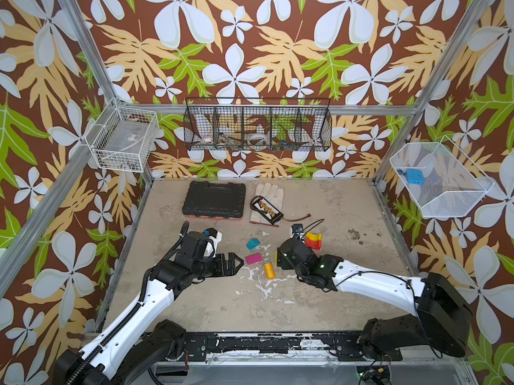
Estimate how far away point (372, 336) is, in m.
0.636
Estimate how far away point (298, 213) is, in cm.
109.0
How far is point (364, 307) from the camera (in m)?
0.838
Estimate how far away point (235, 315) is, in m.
0.826
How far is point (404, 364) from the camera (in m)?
0.728
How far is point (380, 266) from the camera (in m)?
0.945
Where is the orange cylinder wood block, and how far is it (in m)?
(270, 273), 0.902 m
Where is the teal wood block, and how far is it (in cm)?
(251, 244), 97.7 cm
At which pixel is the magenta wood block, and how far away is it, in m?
(251, 259), 0.958 m
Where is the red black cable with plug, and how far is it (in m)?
(309, 215), 1.083 m
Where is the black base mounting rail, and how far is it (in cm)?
(318, 346), 76.5 cm
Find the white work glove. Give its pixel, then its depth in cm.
(273, 194), 115.1 cm
